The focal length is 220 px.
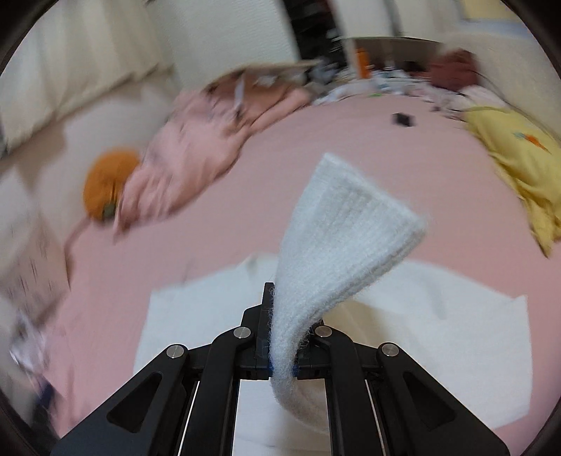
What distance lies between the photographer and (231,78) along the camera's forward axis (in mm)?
760

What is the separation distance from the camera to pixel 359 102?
86.2cm

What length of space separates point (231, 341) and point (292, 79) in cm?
142.8

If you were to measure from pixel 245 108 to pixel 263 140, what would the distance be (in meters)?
0.213

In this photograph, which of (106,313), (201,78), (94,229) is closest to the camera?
(106,313)

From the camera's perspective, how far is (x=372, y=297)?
0.211 m

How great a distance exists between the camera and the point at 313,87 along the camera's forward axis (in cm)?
105.3

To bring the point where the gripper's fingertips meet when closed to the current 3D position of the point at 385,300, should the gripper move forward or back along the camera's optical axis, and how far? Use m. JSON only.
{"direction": "forward", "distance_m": 0.073}

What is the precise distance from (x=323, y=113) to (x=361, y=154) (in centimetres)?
49.9

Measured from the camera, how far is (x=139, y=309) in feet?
1.013

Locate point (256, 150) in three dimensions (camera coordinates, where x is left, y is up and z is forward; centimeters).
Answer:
(7.3, 28.0, 67.0)

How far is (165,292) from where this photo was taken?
0.302 metres

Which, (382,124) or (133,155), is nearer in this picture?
(382,124)

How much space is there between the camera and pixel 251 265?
0.985 ft

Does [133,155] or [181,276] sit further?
[133,155]

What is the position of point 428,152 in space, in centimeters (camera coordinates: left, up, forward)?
(-35.7, 19.8, 39.6)

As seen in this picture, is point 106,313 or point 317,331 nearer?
point 317,331

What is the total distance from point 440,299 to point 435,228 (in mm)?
123

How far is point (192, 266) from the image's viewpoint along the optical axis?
35.0cm

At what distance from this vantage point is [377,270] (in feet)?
0.212

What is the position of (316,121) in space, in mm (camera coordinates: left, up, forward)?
(-147, 440, 745)

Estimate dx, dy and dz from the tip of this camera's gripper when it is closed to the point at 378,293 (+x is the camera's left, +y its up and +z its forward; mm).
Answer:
(-107, -27, 83)

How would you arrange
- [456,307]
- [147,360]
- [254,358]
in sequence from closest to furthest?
[254,358] < [456,307] < [147,360]

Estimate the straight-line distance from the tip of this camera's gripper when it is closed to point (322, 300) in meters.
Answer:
0.061

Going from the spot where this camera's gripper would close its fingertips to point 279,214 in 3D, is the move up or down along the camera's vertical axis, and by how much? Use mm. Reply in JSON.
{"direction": "up", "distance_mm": 73}

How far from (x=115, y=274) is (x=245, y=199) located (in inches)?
14.63

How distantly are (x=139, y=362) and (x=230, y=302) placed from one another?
16.8 cm
